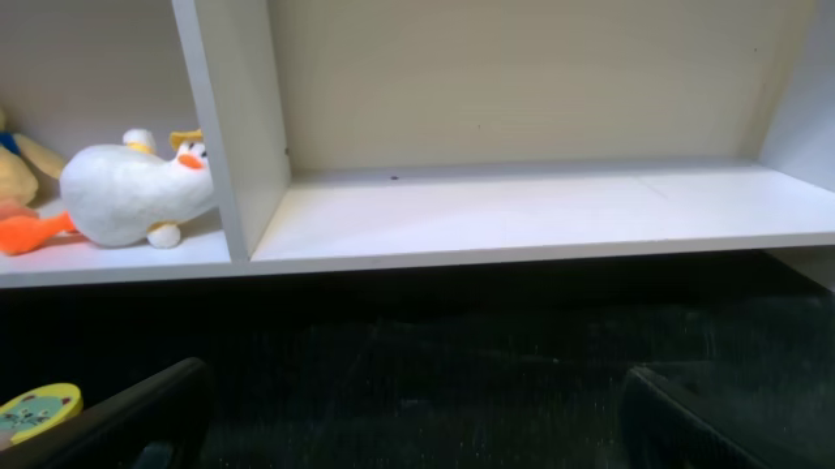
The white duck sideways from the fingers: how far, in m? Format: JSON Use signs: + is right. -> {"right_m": -0.21}
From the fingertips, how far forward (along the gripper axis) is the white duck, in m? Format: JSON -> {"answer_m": 0.20}
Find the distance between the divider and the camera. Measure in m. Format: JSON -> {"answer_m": 0.28}
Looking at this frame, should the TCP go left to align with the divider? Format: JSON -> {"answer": true}
